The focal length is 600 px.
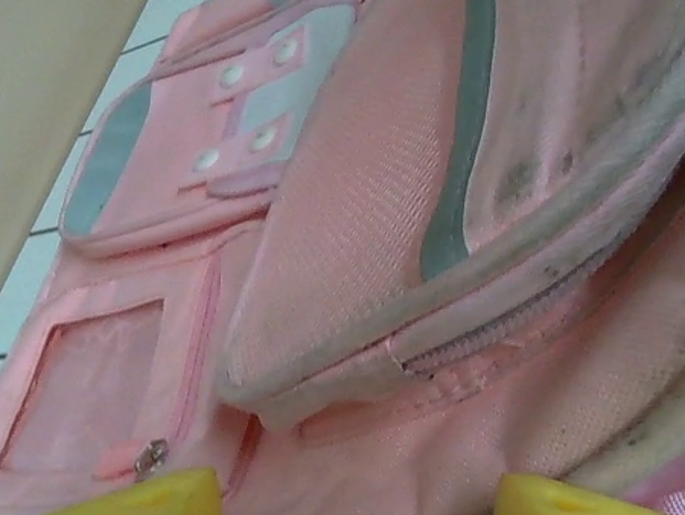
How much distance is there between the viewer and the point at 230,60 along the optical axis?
32.8 centimetres

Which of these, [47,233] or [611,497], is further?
[47,233]

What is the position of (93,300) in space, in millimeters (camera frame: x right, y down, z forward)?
(-111, 20, 269)

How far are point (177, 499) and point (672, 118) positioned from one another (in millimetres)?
83

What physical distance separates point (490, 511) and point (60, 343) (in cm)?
22.2

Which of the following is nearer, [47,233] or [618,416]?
[618,416]

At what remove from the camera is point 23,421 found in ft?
0.807

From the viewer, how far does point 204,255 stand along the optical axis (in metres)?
0.245

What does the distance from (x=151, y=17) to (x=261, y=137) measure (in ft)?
1.230

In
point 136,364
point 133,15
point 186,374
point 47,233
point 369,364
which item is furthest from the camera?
point 133,15

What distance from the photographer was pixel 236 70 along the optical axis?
1.040 ft

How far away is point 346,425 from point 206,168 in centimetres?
16.9

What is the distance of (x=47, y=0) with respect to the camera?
21.18 inches

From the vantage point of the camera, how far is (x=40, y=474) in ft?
0.738

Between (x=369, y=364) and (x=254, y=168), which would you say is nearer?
(x=369, y=364)

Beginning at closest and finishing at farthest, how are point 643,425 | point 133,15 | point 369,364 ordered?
point 643,425 → point 369,364 → point 133,15

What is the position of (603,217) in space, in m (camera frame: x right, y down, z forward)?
(0.037, -0.006, 0.084)

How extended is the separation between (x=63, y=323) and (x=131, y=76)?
1.010 ft

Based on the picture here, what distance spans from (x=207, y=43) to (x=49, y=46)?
0.252 metres

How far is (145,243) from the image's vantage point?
272 mm

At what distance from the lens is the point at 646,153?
8.1 centimetres

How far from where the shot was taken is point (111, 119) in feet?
1.161

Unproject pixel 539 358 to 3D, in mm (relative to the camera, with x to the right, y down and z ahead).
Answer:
(35, 18, 105)
